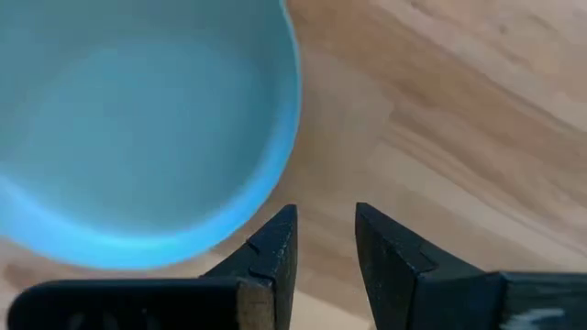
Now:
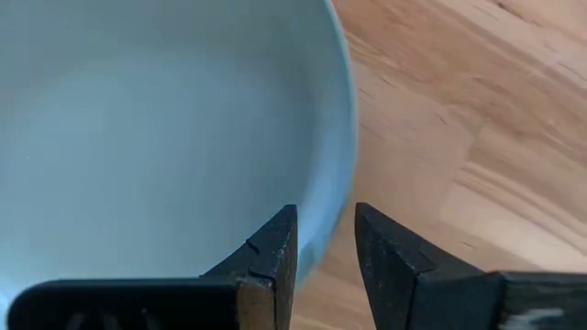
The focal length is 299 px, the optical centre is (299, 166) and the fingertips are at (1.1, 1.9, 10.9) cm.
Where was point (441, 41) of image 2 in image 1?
[368, 31]
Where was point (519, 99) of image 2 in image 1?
[429, 76]
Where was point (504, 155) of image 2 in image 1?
[418, 120]
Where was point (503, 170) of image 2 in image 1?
[417, 132]
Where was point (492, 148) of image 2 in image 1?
[409, 114]
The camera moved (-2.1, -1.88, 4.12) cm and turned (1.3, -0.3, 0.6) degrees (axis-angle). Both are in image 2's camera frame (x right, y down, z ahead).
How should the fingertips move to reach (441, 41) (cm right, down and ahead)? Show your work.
In image 1: (368, 31)
Lens distortion: small
Without the rotation = (368, 31) rotated by (-1.3, 0.3, -0.6) degrees = (368, 38)
Parallax in x = 368 - 441 = -73 px
Pixels from centre = 368 - 299 = 69 px
Depth = (focal length * move right - pixels from centre * move ahead) / parallax = (299 * (-2.1) - 69 * 4.12) / (-73) = (-627.9 - 284.28) / (-73) = -912.18 / (-73) = 12.5 cm
Right of the camera = (x - centre x) * depth / focal length = (441 - 299) * 12.5 / 299 = 5.9 cm
Down from the camera = (y - centre y) * depth / focal length = (41 - 166) * 12.5 / 299 = -5.2 cm
Offset = (right, down, depth) - fingertips = (5.9, -5.2, 12.5) - (1.1, 1.9, 10.9) = (4.8, -7.1, 1.6) cm
Between the fingers? no
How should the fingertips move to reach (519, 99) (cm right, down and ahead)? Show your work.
In image 1: (429, 76)
Lens distortion: small
Without the rotation = (429, 76) rotated by (-1.3, 0.3, -0.6) degrees = (429, 82)
Parallax in x = 429 - 519 = -90 px
Pixels from centre = 429 - 299 = 130 px
Depth = (focal length * move right - pixels from centre * move ahead) / parallax = (299 * (-2.1) - 130 * 4.12) / (-90) = (-627.9 - 535.6) / (-90) = -1163.5 / (-90) = 12.9 cm
Right of the camera = (x - centre x) * depth / focal length = (519 - 299) * 12.9 / 299 = 9.5 cm
Down from the camera = (y - centre y) * depth / focal length = (99 - 166) * 12.9 / 299 = -2.9 cm
Offset = (right, down, depth) - fingertips = (9.5, -2.9, 12.9) - (1.1, 1.9, 10.9) = (8.4, -4.8, 2.0) cm
Between the fingers? no
